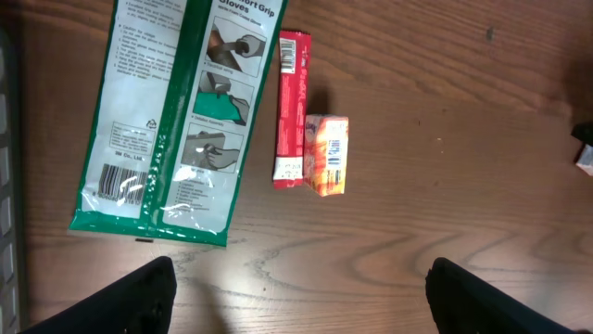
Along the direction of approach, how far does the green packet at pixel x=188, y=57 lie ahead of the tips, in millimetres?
About 204 millimetres
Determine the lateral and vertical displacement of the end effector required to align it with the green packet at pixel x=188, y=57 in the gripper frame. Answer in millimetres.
Left 95 millimetres, up 44 millimetres
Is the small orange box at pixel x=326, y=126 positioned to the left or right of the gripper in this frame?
Right
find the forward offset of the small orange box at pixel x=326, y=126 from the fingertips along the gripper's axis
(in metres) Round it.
About 0.19 metres
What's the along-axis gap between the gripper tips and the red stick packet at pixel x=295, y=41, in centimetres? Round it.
About 25 centimetres
